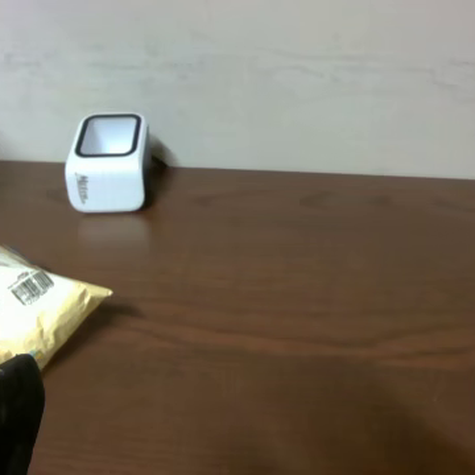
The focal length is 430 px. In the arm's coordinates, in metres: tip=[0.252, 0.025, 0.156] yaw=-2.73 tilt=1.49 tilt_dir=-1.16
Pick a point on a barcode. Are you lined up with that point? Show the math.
Barcode: pixel (33, 288)
Going straight down, the gripper lands: below the picture
Offset right in the picture ≈ -0.163 m
Offset up in the picture ≈ 0.185 m
Picture right, in the arm's axes = (cos(yaw), sin(yaw)) = (cos(-2.73), sin(-2.73)) = (-0.916, -0.400)
Picture up, in the arm's axes = (-sin(yaw), cos(yaw)) = (0.400, -0.916)
Move = offset right × picture right + offset up × picture up = -0.163 × (-0.916, -0.400) + 0.185 × (0.400, -0.916) = (0.223, -0.104) m
Goal = tip + move = (0.252, 0.025) + (0.223, -0.104) = (0.475, -0.079) m
Distance to move = √(0.223² + (-0.104)²) = 0.246 m
Lined up (within 0.02 m)? 0.246 ≥ 0.02, so no
